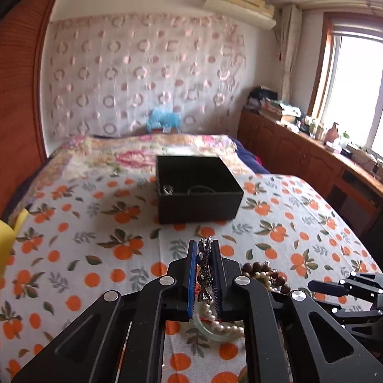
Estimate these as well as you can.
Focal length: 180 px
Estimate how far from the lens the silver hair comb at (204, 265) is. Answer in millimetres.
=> 108 millimetres
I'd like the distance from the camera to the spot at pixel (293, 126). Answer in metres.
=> 1.522 metres
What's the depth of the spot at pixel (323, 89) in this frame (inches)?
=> 53.6 inches
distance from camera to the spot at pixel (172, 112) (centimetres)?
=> 197.7 centimetres
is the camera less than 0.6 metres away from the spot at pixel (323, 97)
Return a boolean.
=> false
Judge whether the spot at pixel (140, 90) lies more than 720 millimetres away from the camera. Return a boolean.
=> true
